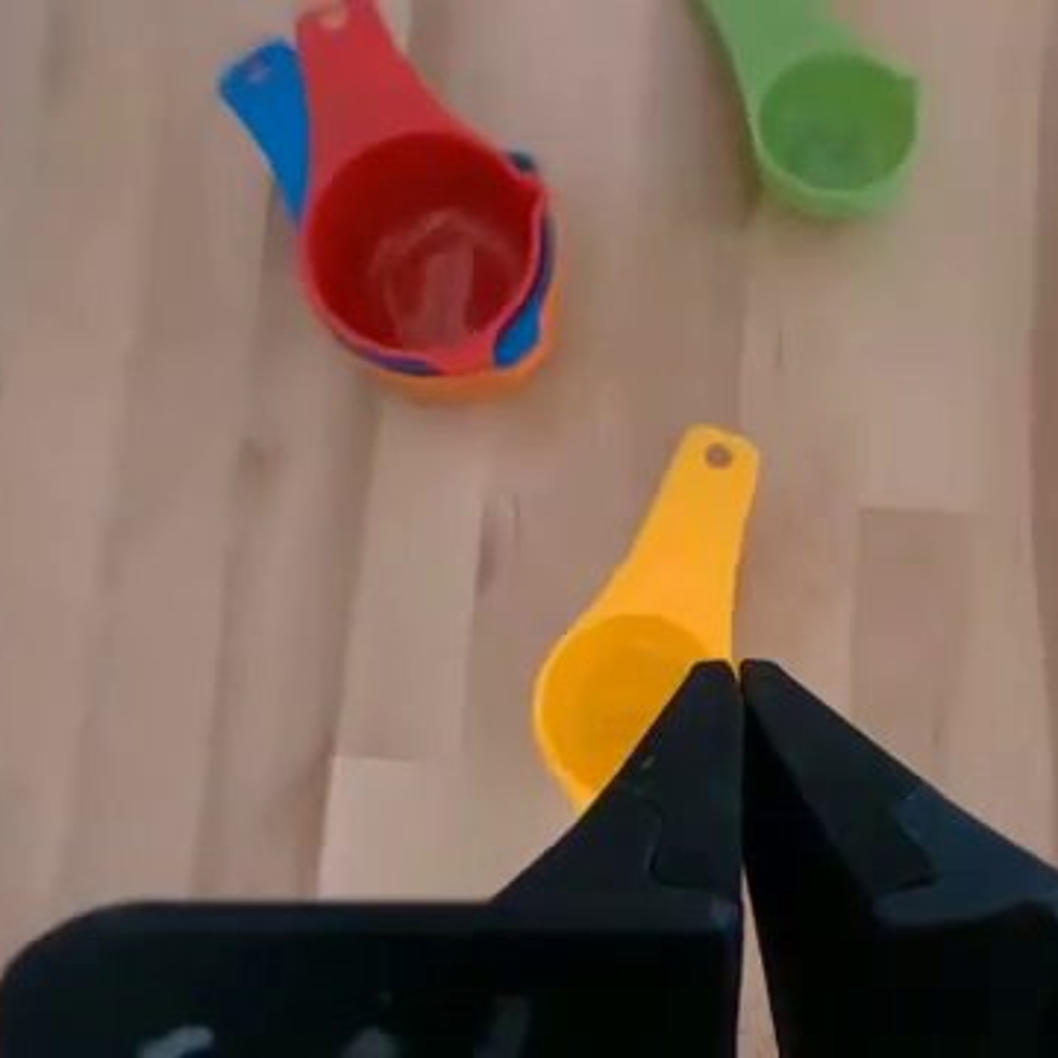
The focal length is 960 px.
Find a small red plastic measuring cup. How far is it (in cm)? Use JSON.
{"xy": [421, 230], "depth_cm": 34.7}
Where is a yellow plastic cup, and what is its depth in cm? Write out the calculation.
Location: (650, 627)
Opposite edges: (562, 784), (757, 469)
Size in the image = sqrt((757 - 562)^2 + (784 - 469)^2) = 370 px
True size: about 12.7 cm
Distance = focal length * true size / size in the image = 960 * 12.7 / 370 = 33.0 cm
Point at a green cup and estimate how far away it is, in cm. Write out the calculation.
Location: (827, 98)
Opposite edges: (749, 120), (899, 69)
Size in the image = sqrt((899 - 749)^2 + (120 - 69)^2) = 158 px
True size: about 5.6 cm
Distance = focal length * true size / size in the image = 960 * 5.6 / 158 = 34.0 cm
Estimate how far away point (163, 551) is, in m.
0.349
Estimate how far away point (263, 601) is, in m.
0.349
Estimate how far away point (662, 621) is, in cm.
32.0
